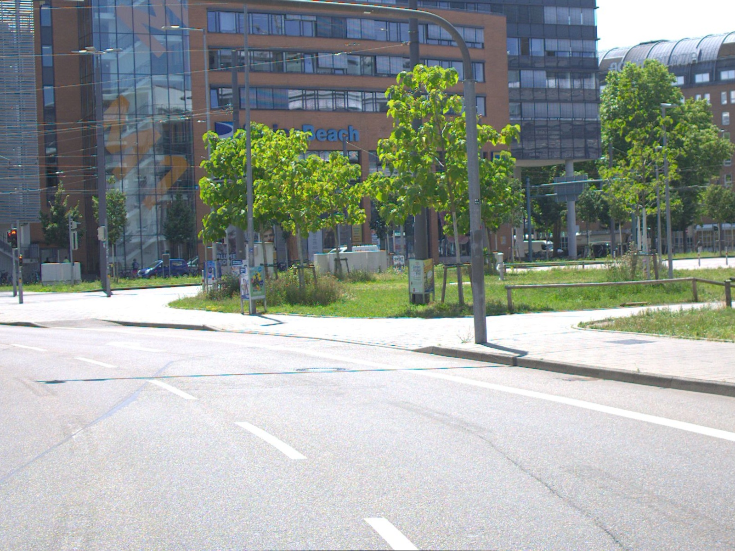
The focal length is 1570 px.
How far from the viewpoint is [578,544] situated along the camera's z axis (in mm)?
8495

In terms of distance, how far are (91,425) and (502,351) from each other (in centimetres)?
1054

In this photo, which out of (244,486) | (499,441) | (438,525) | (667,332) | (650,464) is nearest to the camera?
(438,525)

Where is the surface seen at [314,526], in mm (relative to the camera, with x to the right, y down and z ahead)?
(-309, 1463, 9241)

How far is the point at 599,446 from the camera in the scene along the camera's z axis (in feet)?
42.8

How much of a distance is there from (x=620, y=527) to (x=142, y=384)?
1237cm

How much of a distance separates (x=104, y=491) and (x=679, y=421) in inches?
247

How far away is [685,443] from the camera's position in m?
13.1

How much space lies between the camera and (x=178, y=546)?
866 centimetres

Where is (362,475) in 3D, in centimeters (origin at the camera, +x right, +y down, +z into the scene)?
(-3, 143, 1135)

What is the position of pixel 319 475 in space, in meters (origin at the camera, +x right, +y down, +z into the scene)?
(-0.35, 1.44, 11.40)

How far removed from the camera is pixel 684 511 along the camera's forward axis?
9529 millimetres

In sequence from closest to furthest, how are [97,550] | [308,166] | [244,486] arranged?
[97,550] < [244,486] < [308,166]

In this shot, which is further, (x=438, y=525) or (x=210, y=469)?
(x=210, y=469)

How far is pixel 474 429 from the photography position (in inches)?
577

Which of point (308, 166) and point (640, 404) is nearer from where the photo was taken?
point (640, 404)

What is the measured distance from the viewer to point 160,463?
12268 mm

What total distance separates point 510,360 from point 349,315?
15.8 meters

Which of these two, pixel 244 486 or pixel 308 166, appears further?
pixel 308 166

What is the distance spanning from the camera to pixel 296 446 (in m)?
13.2

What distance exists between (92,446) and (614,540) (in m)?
6.09

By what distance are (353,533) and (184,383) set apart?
1190cm

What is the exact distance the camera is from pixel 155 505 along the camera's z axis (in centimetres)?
1015
